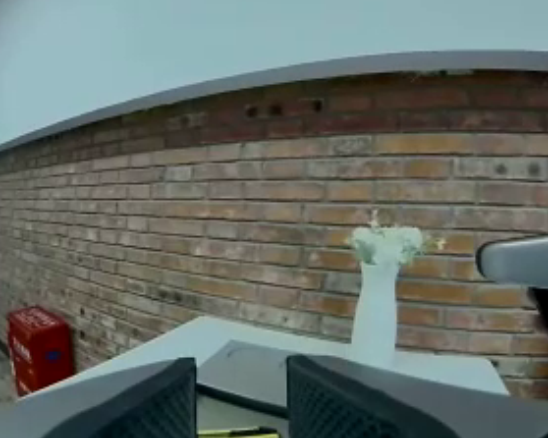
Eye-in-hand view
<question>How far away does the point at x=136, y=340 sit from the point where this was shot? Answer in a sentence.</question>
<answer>The range from the camera to the point at x=136, y=340 is 38.6 inches.</answer>
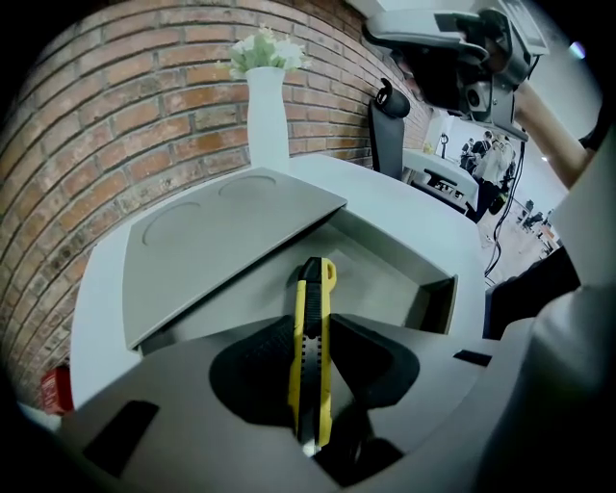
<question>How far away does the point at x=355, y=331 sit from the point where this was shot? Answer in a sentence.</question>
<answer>The range from the camera to the point at x=355, y=331 is 2.7 inches.</answer>
